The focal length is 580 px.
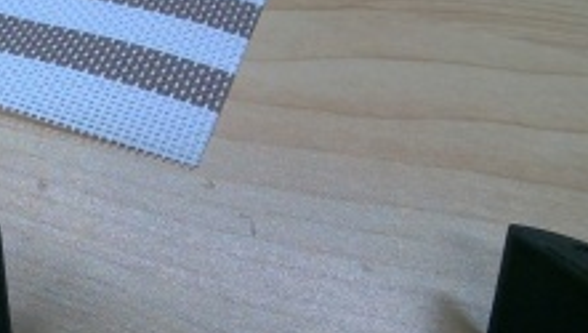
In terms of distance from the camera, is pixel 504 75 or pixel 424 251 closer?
pixel 424 251

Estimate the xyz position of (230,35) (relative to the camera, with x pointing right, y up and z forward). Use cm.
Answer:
(-1.5, 3.0, 13.6)

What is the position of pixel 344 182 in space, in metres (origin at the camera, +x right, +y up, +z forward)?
(0.010, -0.003, 0.119)

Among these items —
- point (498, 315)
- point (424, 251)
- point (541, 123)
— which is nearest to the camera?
point (498, 315)

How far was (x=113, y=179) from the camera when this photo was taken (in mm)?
112

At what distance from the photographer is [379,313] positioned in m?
0.10

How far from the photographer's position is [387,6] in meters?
0.15

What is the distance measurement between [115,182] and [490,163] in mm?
77

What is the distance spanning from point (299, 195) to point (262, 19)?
4.8 centimetres

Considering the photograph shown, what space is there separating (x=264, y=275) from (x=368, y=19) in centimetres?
7.1

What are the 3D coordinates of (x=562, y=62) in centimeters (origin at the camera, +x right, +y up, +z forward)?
(6.0, 2.3, 14.5)

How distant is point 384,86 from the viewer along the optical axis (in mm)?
134

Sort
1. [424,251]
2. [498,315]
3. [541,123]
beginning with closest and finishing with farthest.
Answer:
[498,315] < [424,251] < [541,123]

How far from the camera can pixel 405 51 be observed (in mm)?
141

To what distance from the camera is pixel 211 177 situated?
115mm

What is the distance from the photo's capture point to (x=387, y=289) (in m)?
0.11

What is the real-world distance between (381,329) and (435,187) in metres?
0.03

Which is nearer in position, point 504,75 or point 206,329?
point 206,329

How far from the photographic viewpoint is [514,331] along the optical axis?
0.09 metres

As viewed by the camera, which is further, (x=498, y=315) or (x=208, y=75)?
(x=208, y=75)

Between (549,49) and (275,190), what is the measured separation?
7.6 cm

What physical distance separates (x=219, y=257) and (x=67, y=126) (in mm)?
43

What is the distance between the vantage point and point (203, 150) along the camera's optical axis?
0.12 meters
